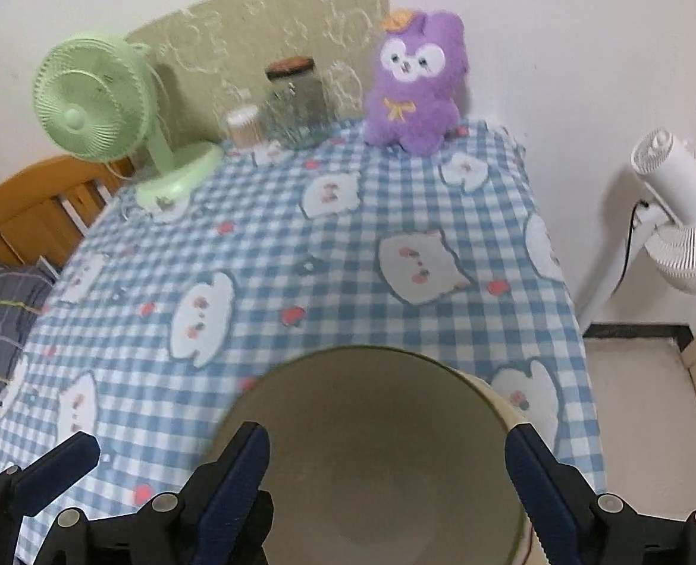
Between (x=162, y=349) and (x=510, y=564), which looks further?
(x=162, y=349)

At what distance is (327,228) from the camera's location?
1.347 feet

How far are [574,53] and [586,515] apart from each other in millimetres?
644

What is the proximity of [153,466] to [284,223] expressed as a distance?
0.301m

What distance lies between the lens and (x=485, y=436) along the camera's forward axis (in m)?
0.127

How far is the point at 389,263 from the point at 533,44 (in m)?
0.443

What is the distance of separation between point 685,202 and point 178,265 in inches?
28.57

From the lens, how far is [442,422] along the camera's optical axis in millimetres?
140

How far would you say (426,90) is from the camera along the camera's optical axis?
43.3cm

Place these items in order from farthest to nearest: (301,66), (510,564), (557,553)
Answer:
(301,66), (510,564), (557,553)

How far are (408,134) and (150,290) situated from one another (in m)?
0.389

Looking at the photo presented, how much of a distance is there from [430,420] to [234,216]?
397 millimetres

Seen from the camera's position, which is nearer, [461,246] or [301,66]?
[461,246]

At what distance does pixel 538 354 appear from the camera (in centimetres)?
27.1

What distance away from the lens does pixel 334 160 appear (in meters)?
0.513

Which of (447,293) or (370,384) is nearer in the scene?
(370,384)

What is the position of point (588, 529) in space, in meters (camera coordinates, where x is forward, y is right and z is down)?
(0.052, 0.051, 0.052)

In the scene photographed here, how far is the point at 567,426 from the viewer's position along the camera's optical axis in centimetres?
22.6

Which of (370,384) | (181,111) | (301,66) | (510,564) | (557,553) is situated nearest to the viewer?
(557,553)

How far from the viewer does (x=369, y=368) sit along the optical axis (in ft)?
0.517

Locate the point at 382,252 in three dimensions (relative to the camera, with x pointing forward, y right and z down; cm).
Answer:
(37.5, 3.5, -3.1)

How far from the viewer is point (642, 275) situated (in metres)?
0.776

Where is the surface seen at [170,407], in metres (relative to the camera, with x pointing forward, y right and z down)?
(0.293, -0.165, 0.108)
